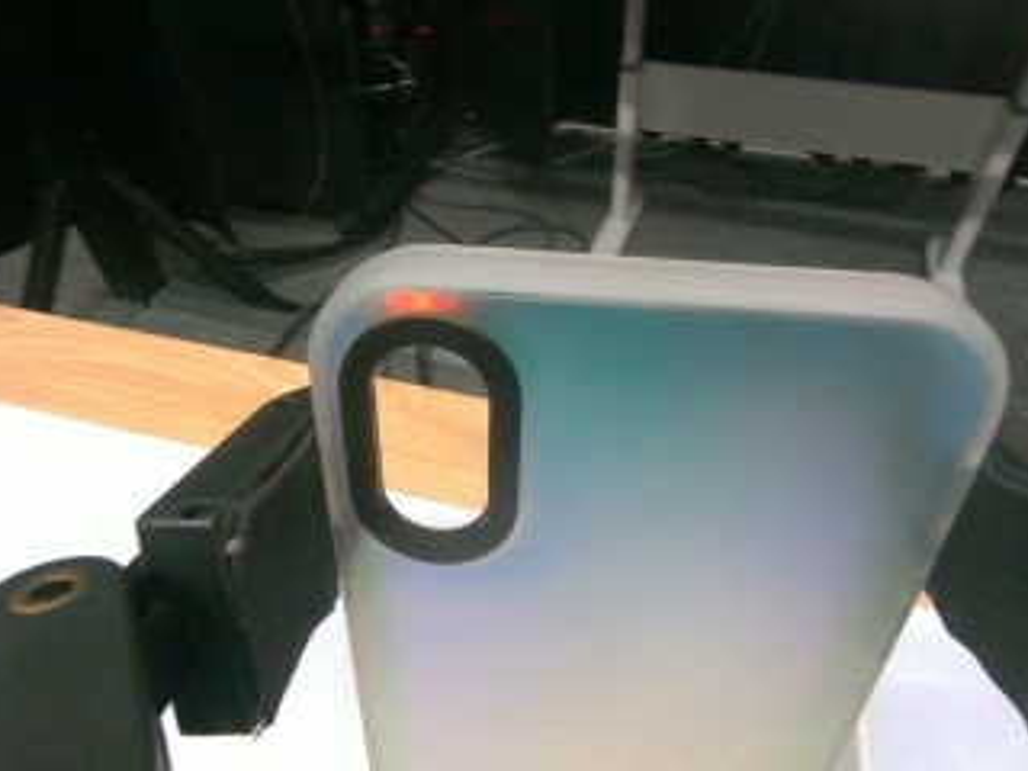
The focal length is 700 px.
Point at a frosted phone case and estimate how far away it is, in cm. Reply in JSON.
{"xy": [644, 531], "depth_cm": 7.6}
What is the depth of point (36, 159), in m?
1.305
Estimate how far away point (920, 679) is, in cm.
31.1
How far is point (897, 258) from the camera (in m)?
1.644
